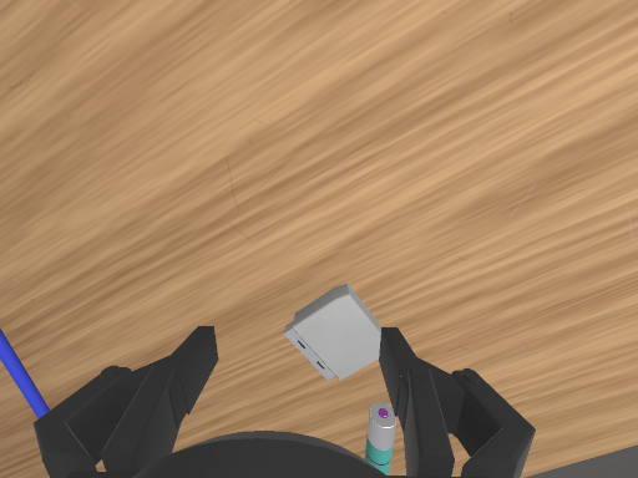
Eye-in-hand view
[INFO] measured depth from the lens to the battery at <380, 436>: 126 mm
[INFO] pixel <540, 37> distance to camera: 86 mm
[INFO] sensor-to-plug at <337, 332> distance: 110 mm
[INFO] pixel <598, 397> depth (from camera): 133 mm
